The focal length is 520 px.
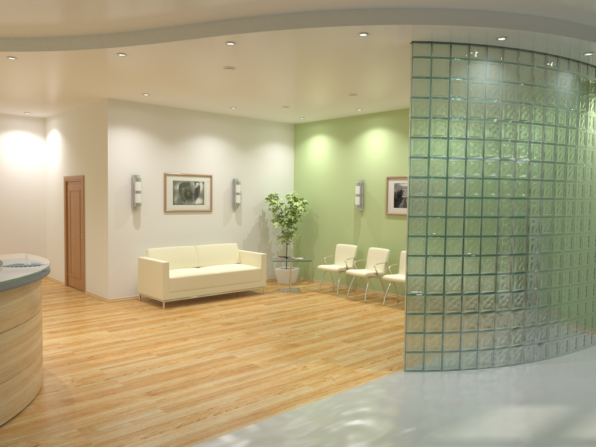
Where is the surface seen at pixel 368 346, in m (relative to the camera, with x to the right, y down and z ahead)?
(0.85, 1.48, 6.23)

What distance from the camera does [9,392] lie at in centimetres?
403

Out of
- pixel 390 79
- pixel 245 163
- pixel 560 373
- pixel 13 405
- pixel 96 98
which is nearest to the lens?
pixel 13 405

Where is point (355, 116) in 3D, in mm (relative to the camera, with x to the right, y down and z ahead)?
(1097, -2044, 9879)

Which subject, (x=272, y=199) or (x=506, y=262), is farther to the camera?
(x=272, y=199)

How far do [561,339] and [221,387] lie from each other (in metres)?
3.90

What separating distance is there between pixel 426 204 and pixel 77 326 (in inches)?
193

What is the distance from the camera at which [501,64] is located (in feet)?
17.4

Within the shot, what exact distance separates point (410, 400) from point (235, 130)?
6860 millimetres

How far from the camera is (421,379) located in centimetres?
511

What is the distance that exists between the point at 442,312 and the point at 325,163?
5689 mm

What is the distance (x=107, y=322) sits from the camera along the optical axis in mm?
7232

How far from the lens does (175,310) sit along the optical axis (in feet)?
26.3

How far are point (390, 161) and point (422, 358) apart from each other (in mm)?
4703

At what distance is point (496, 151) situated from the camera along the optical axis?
536 cm

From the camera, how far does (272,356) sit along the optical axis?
5.78 metres

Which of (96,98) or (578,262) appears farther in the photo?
(96,98)

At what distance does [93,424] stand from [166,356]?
1.72 m

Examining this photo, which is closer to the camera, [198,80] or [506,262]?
[506,262]

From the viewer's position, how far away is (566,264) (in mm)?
5900

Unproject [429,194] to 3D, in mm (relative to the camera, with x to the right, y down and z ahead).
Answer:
(1338, -292, 5238)

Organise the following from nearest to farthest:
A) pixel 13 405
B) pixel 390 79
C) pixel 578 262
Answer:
pixel 13 405 → pixel 578 262 → pixel 390 79

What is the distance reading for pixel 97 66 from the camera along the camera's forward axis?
633cm
